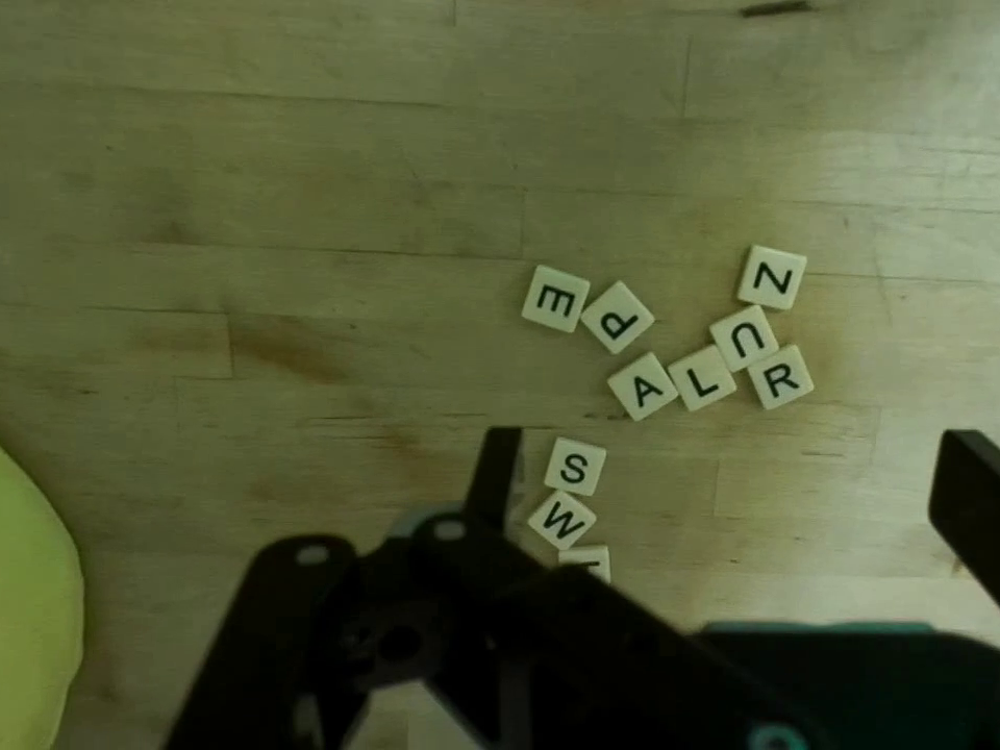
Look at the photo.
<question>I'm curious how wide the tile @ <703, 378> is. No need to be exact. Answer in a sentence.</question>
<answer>In reality, the tile @ <703, 378> is 19 mm wide.</answer>
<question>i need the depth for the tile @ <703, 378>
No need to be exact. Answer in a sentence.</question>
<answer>The z-distance from the camera to the tile @ <703, 378> is 264 mm.</answer>
